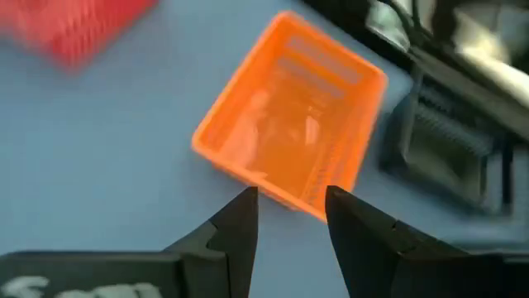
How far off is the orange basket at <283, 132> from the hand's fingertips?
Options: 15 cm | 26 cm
15 cm
